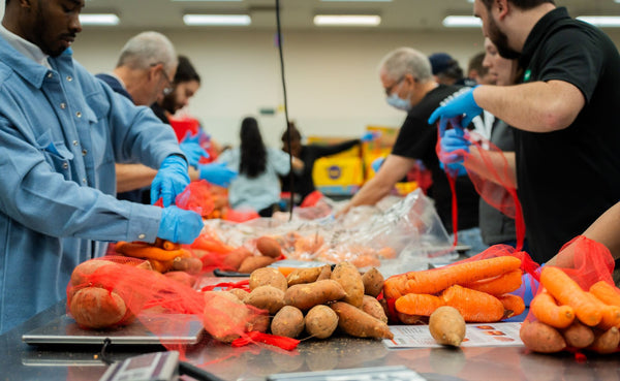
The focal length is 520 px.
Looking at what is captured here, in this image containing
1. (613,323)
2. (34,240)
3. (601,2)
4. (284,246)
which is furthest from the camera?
(601,2)

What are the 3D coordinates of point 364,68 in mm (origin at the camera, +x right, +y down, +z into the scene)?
(940, -2112, 9031)

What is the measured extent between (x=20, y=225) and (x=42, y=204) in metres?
0.17

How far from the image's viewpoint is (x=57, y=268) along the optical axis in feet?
5.02

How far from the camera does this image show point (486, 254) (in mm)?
1191

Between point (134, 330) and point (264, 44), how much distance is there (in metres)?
8.48

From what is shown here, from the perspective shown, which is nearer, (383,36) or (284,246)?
(284,246)

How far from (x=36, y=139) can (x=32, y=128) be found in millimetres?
39

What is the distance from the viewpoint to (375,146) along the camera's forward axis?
6.47 meters

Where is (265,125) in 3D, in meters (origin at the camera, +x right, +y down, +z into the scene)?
(-0.76, -1.10, 8.80)

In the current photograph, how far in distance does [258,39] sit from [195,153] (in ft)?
22.5

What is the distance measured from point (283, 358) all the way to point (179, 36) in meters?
8.79

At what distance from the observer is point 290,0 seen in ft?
24.0

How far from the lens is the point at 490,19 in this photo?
1.81 metres

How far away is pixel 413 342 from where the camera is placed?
987 millimetres

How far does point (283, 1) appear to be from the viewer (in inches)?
292

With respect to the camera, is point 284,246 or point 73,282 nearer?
point 73,282

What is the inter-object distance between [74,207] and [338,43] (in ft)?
26.7

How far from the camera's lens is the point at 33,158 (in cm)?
137

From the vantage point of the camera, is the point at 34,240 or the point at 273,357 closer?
the point at 273,357

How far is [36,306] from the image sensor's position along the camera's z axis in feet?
4.91

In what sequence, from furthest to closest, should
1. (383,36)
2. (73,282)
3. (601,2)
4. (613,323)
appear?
(383,36)
(601,2)
(73,282)
(613,323)

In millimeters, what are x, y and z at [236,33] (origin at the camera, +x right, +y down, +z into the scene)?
(-1270, -2700, 8961)
